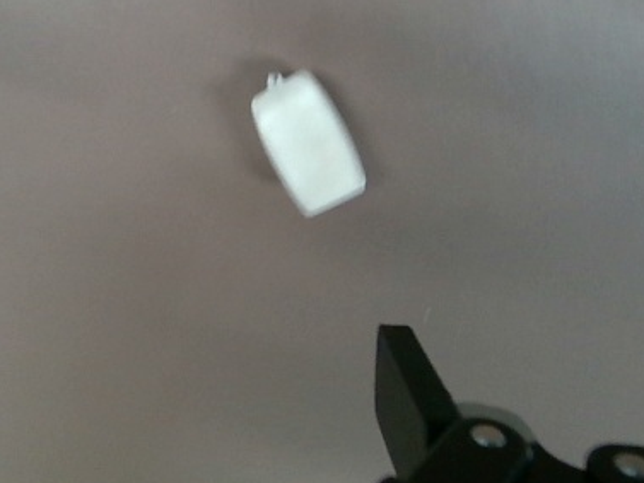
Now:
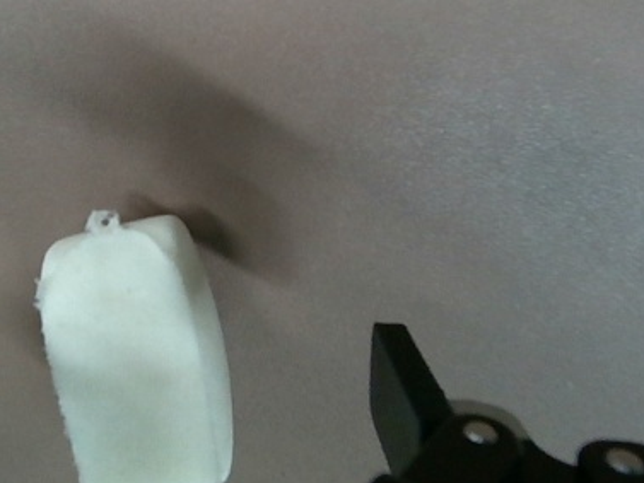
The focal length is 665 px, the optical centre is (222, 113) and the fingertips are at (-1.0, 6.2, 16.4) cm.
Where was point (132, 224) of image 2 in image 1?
[289, 77]
